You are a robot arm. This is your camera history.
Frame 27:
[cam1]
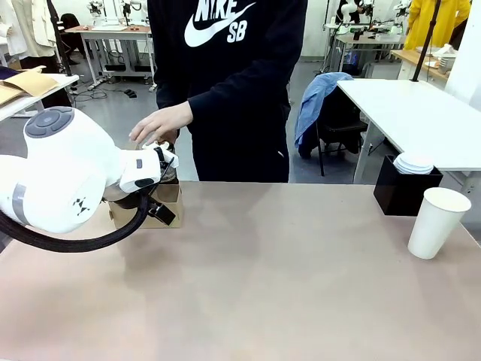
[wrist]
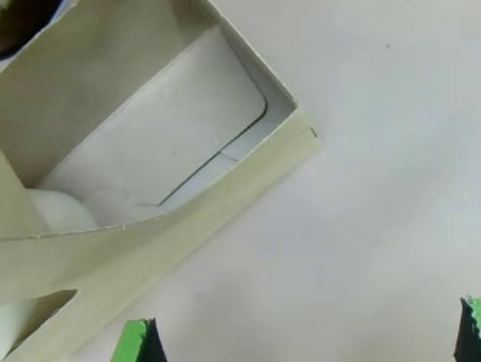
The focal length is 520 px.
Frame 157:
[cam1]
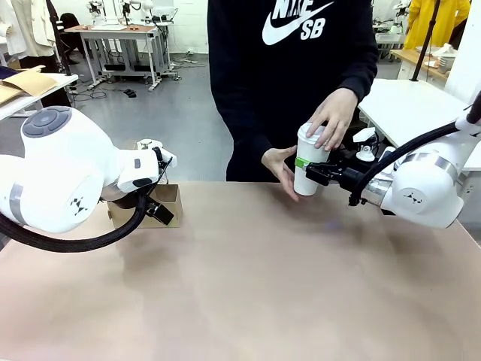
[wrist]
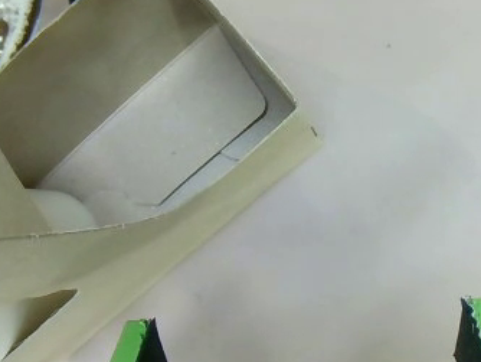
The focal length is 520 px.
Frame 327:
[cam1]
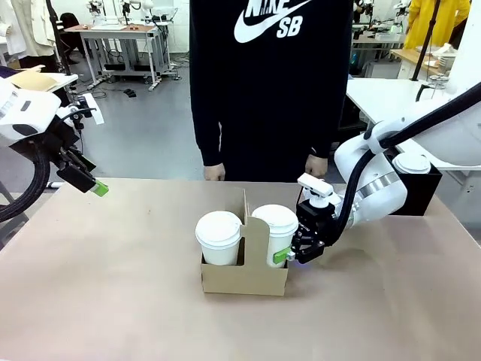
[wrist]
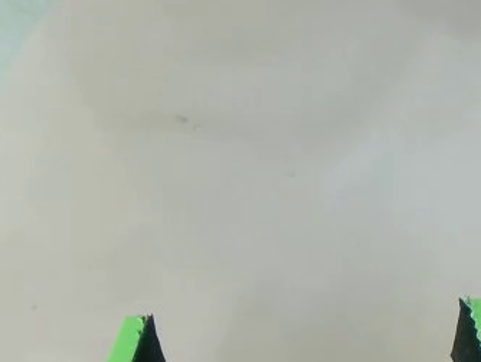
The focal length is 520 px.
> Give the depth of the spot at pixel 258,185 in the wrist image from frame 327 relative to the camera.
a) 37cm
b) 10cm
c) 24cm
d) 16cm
a)
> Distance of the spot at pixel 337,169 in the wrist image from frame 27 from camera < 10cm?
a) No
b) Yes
a)
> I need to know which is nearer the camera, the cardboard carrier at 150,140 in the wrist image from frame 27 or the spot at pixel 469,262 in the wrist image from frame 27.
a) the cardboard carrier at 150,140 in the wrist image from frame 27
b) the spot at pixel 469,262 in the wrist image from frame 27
b)
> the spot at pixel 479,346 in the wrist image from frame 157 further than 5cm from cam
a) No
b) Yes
b)
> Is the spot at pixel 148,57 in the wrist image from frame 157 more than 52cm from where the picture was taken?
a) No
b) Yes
a)
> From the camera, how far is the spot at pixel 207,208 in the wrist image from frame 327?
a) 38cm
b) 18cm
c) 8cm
a)
